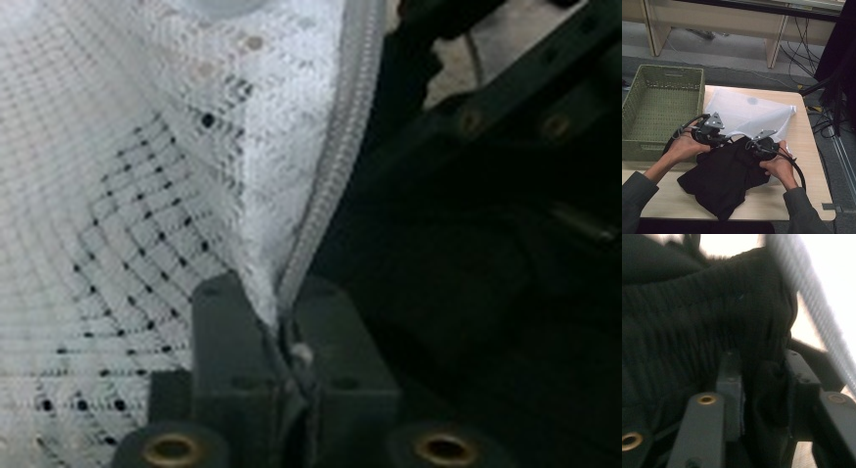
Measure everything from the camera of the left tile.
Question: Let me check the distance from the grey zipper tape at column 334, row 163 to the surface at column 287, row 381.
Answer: Approximately 4.6 cm

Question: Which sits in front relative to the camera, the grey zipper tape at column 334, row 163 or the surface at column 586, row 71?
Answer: The grey zipper tape at column 334, row 163

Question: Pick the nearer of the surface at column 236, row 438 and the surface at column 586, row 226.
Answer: The surface at column 236, row 438

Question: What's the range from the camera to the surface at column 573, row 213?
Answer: Approximately 22.5 cm

